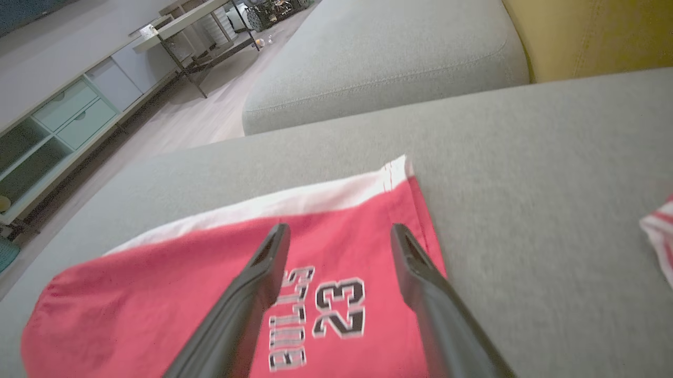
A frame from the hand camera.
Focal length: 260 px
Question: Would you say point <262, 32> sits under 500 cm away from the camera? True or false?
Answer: true

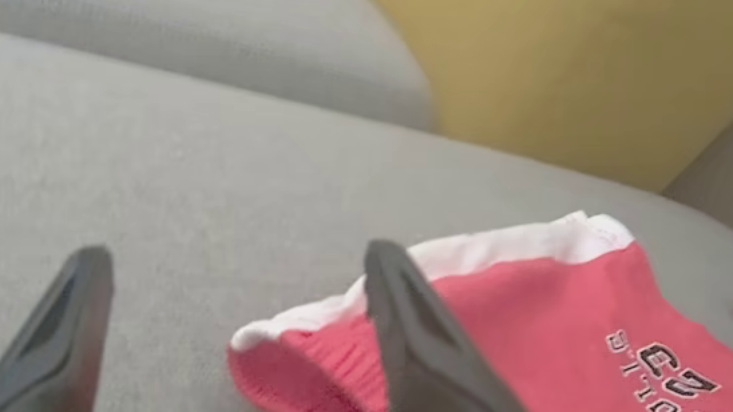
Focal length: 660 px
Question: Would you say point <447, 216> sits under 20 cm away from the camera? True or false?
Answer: false

